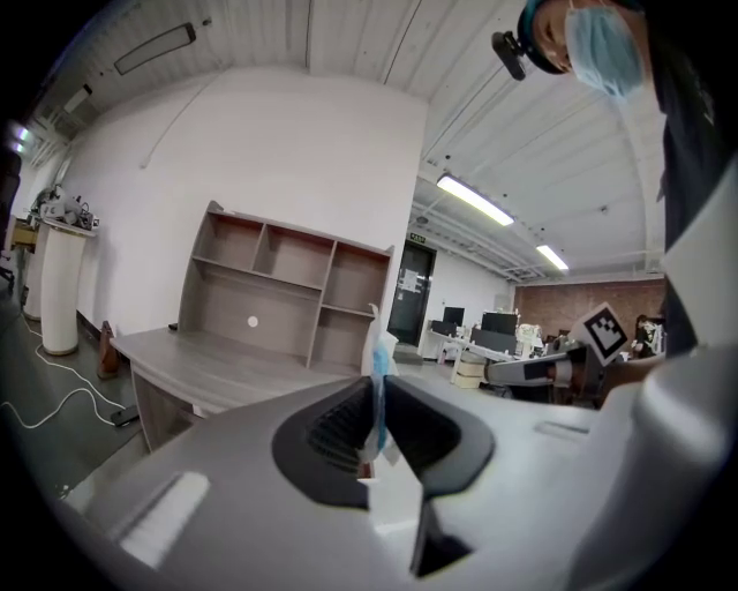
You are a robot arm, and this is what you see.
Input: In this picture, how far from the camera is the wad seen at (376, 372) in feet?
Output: The estimated depth of the wad seen at (376, 372) from the camera is 0.4 feet.
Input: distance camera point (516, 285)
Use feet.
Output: In this image, the depth of point (516, 285) is roughly 14.8 feet.
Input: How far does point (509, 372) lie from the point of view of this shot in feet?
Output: Point (509, 372) sits 0.6 feet from the camera.
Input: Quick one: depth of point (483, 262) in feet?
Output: Point (483, 262) has a depth from the camera of 13.0 feet.
